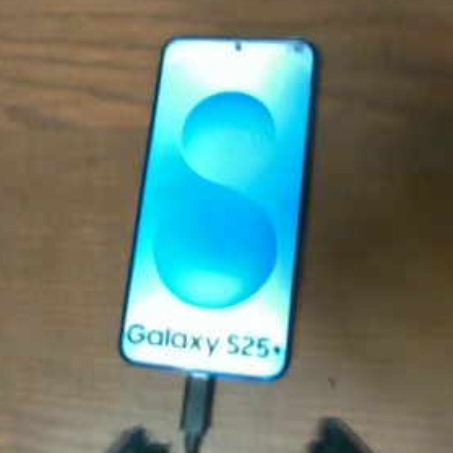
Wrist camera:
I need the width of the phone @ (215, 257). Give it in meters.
0.074 meters.
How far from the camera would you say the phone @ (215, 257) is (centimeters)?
23.3 centimeters.
